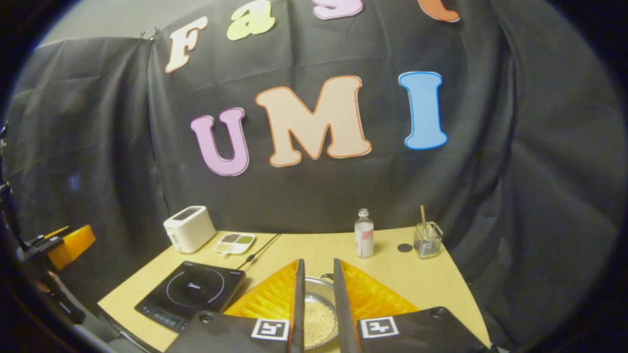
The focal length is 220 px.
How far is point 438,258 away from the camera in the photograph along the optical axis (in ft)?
1.825

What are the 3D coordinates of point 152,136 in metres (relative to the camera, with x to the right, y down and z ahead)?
(-0.873, -0.242, 0.877)

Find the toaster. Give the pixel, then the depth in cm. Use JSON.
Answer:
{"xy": [188, 228], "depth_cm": 75.6}

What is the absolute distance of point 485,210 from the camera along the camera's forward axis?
72.9cm

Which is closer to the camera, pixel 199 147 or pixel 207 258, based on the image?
pixel 207 258

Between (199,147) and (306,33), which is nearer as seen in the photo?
(306,33)

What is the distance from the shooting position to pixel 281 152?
0.772 meters

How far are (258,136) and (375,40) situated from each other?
1.993 ft

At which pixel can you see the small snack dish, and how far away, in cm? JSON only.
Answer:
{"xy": [234, 243], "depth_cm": 81.8}

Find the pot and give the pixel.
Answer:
(318, 319)

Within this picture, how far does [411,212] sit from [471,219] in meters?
0.342

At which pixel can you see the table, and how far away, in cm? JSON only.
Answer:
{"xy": [393, 273], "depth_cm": 54.7}

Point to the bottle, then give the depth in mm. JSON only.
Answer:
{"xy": [363, 234], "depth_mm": 635}

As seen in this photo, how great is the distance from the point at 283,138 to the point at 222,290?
614 millimetres

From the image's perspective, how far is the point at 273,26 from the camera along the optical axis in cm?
62.0

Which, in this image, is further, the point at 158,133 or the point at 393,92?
the point at 158,133

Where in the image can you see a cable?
(265, 245)

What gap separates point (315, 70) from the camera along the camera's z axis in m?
0.658

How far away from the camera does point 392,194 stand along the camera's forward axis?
0.778 metres

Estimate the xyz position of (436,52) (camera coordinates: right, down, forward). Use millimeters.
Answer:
(464, -530, 566)

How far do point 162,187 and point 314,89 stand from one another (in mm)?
969

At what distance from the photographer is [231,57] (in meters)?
0.680

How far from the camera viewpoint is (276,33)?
0.632 metres
